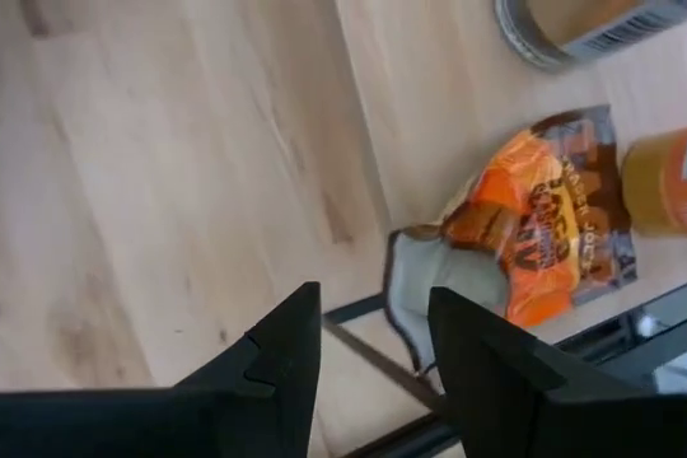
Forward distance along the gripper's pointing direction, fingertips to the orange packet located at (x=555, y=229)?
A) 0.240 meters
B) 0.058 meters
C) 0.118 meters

B) 0.058 meters

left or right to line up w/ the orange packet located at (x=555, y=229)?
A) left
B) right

B) right

